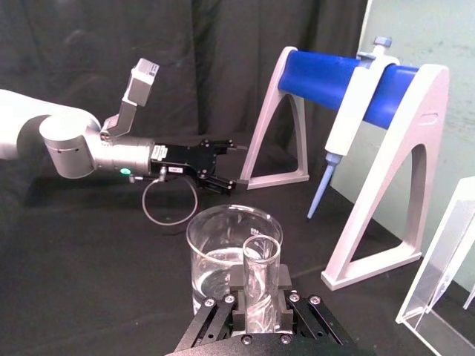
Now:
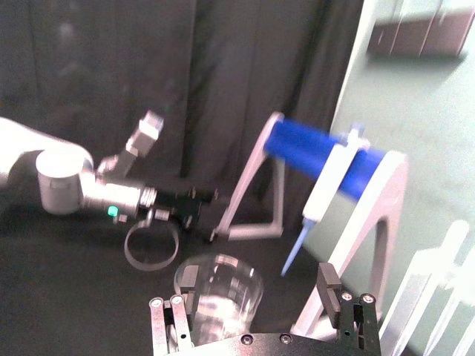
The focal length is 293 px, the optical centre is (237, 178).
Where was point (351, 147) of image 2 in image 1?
[376, 66]
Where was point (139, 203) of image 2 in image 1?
[151, 160]
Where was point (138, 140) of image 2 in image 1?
[133, 87]
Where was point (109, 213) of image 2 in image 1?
[122, 173]
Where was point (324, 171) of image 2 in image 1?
[346, 97]
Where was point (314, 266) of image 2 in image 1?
[345, 208]
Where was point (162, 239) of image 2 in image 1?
[184, 196]
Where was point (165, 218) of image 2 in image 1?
[179, 173]
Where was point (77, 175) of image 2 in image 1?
[82, 137]
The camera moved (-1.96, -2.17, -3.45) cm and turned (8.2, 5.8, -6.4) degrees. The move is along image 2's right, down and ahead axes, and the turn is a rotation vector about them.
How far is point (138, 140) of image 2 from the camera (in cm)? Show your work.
In image 1: (133, 87)
Lens distortion: small
With the camera's turn undone = (133, 87) rotated by (-8.2, -5.8, 6.4) degrees = (112, 116)
Parallax in x = 112 − 138 = -26 px
Pixels from centre = 112 − 237 = -125 px
Depth = (focal length × move right − pixels from centre × move ahead) ÷ parallax = (293 × (-1.96) − (-125) × (-3.45)) ÷ (-26) = (-574.28 − 431.25) ÷ (-26) = -1005.53 ÷ (-26) = 38.7 cm
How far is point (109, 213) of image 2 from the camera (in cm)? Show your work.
In image 1: (122, 173)
Lens distortion: small
With the camera's turn undone = (122, 173) rotated by (-8.2, -5.8, 6.4) degrees = (85, 201)
Parallax in x = 85 − 109 = -24 px
Pixels from centre = 85 − 237 = -152 px
Depth = (focal length × move right − pixels from centre × move ahead) ÷ parallax = (293 × (-1.96) − (-152) × (-3.45)) ÷ (-24) = (-574.28 − 524.4) ÷ (-24) = -1098.68 ÷ (-24) = 45.8 cm
